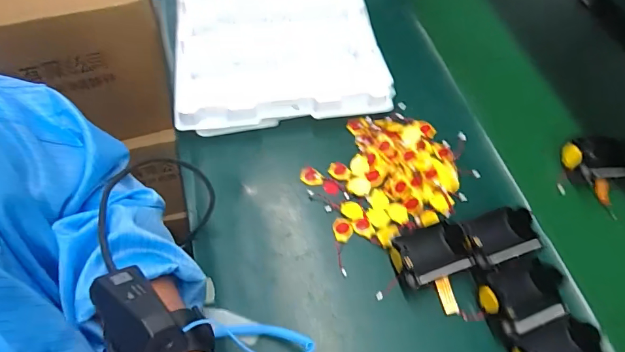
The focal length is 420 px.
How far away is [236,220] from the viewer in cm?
45.8

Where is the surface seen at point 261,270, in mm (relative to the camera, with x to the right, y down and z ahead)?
(-52, 96, 425)

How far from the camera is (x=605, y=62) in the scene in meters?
0.661

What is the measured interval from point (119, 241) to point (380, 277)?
0.790 ft

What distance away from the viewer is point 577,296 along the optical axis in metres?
0.379

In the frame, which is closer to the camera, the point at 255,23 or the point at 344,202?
the point at 344,202

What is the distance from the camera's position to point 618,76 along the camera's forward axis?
648 mm

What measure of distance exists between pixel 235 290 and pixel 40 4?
550 millimetres

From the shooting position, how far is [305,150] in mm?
500

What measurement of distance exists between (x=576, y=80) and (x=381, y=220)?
1.584 feet

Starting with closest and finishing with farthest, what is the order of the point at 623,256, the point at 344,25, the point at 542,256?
the point at 542,256, the point at 623,256, the point at 344,25

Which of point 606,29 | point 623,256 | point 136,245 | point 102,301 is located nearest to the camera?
point 102,301

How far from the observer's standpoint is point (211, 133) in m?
0.502

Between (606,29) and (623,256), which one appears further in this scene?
(606,29)

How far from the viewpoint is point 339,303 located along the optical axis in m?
0.408

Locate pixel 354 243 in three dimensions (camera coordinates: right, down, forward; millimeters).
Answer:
(44, 70, 436)

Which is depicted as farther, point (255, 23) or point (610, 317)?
point (255, 23)

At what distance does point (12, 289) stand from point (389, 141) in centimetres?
36.9

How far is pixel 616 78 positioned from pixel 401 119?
40.1cm

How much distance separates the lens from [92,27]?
1.776 feet

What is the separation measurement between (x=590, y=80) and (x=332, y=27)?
440 millimetres

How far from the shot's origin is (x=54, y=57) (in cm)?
57.2

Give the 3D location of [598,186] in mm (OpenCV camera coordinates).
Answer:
(320, 11, 469)
